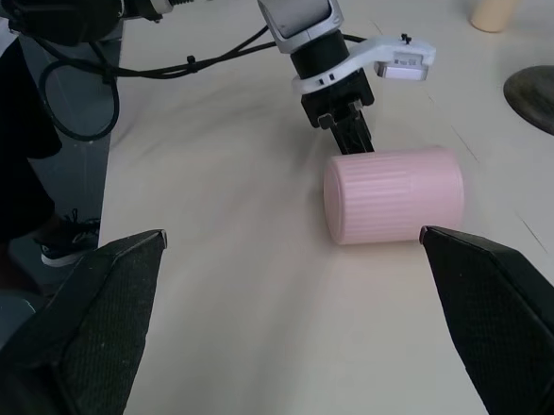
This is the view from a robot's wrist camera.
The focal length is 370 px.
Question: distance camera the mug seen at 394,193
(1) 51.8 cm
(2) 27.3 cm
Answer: (2)

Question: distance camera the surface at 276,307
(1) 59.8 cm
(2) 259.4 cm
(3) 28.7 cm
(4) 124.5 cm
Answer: (3)

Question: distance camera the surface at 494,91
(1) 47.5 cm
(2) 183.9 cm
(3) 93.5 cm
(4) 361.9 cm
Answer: (1)

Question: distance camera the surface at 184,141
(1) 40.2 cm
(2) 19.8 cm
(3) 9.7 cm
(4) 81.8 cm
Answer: (1)

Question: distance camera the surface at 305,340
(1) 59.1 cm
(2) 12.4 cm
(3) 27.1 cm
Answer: (3)

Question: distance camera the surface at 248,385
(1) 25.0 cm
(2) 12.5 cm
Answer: (1)

